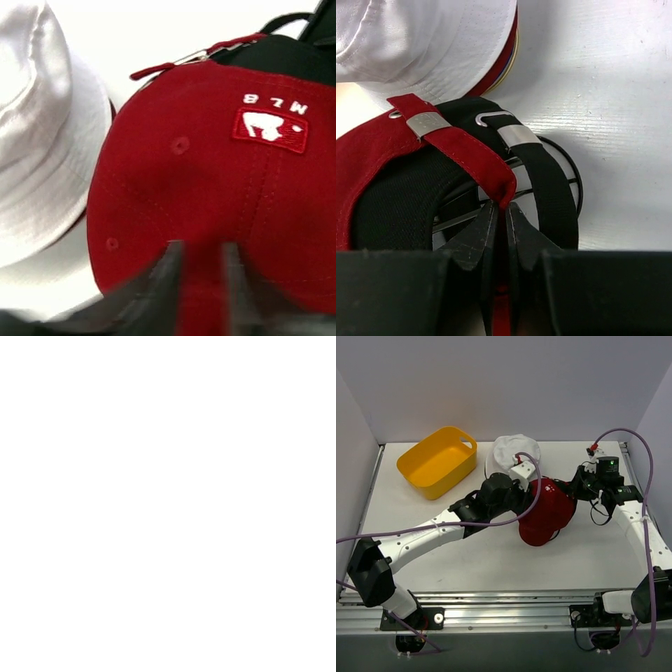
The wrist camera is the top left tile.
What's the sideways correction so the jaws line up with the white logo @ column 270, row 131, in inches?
Right: 1.0in
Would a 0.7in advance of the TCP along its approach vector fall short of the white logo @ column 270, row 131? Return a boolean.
True
